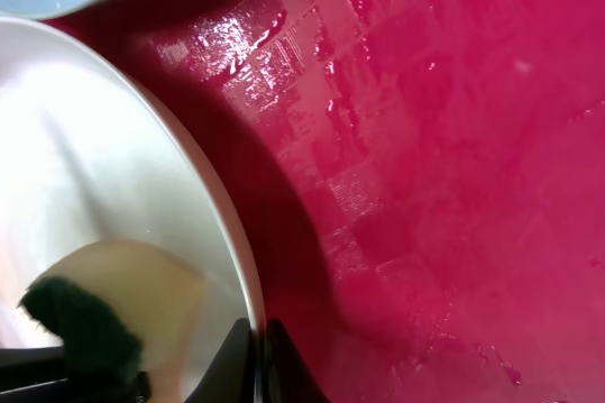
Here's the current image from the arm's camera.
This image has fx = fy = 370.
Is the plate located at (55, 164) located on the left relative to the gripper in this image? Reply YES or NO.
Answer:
YES
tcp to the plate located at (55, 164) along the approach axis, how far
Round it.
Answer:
5 centimetres more.
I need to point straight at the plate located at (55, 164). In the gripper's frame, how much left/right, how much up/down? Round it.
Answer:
Move 7 centimetres to the left and 3 centimetres up.
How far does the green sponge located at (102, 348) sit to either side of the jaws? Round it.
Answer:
My estimate is 4 centimetres to the left.
